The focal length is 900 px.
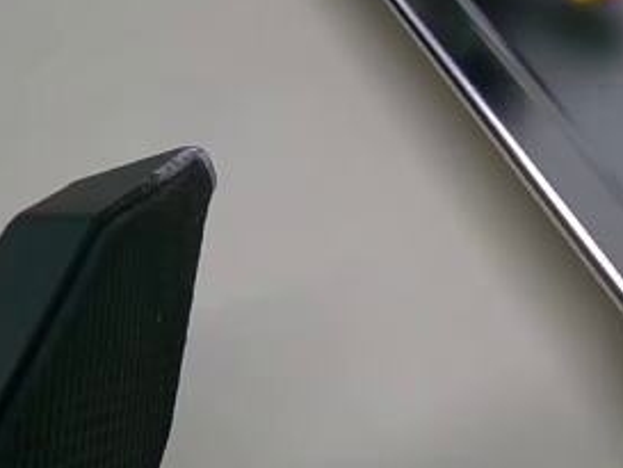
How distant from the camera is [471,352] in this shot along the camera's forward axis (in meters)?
0.159

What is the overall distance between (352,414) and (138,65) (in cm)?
9.9

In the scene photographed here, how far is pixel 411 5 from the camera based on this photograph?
166 millimetres

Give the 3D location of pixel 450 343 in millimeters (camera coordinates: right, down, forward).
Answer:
(25, 19, 160)

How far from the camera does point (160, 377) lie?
0.295 ft

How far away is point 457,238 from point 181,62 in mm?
78

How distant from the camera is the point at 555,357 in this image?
15.7cm

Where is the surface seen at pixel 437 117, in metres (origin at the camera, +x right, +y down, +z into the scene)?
(0.027, -0.025, 0.191)

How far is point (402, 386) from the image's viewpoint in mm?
155

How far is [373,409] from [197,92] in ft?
0.280

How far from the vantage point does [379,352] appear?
0.524 ft

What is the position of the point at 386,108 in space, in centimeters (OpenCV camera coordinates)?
(1.7, -2.8, 19.6)

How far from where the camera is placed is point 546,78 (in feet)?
0.614

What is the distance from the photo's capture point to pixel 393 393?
155 millimetres

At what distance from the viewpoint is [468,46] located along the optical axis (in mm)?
158
